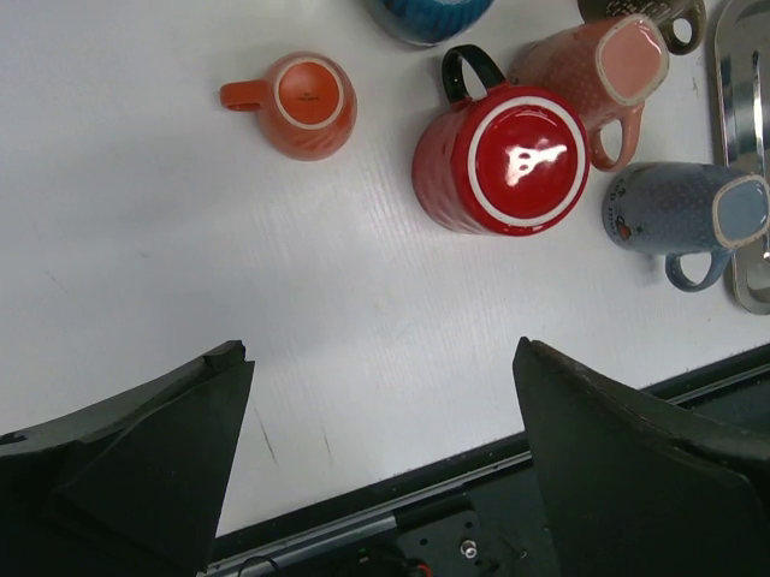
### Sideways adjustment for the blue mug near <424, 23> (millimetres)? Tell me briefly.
22mm to the right, roughly.

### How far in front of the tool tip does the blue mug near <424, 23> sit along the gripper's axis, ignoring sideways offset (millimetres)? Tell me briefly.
208mm from the fingertips.

